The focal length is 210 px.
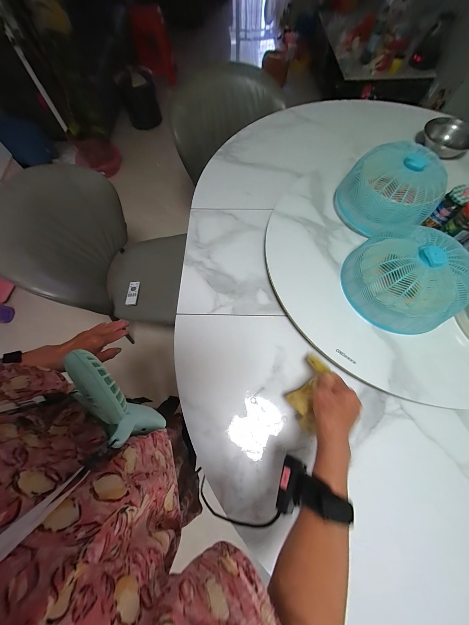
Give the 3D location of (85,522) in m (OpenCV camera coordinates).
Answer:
(-0.094, 0.133, 0.135)

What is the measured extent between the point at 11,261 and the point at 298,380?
0.79m

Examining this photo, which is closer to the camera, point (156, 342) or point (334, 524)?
point (334, 524)

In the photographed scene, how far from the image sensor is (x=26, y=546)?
11.4cm

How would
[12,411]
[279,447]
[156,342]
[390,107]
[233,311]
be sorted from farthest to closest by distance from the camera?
[156,342] → [390,107] → [233,311] → [279,447] → [12,411]

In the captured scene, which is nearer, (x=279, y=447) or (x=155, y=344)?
(x=279, y=447)

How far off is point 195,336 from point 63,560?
0.39 m

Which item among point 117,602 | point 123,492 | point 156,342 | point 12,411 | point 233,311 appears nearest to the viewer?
point 117,602

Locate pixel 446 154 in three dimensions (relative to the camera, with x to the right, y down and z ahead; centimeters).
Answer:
(69.4, -51.8, 69.8)

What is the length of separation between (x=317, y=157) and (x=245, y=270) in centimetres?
68.7

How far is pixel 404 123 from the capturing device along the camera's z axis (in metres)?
0.76

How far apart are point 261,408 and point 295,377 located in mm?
97

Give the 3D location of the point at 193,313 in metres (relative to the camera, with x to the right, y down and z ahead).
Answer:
(-0.100, 0.004, 0.524)

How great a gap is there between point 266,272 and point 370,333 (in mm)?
275

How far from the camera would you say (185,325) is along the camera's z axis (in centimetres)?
51.1

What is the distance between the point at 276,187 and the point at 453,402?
2.207 ft

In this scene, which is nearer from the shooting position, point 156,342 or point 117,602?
point 117,602

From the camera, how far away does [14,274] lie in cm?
56.1

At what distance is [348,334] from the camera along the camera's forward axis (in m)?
0.46

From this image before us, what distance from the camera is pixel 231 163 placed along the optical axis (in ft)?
2.40

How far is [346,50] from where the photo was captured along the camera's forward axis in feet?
5.18

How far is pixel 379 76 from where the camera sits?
1.49 meters

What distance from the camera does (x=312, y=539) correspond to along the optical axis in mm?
226
